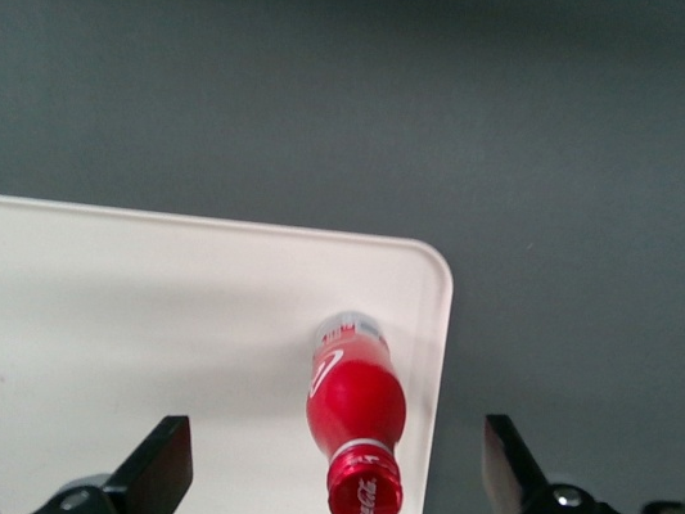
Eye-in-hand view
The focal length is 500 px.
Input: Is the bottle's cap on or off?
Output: The cap is on.
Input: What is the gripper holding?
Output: Nothing, it's empty.
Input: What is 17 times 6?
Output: 102
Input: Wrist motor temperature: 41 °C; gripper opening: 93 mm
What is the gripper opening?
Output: 93 mm
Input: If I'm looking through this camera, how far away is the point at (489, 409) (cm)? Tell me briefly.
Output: 37 centimetres or so.
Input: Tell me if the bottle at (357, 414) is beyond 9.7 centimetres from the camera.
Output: Yes
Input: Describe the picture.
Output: A red bottle sits on a white tray with rounded corners against a dark grey-green surface, with two black gripper fingers at the bottom edge.
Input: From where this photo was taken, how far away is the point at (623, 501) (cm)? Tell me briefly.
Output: About 38 centimetres.
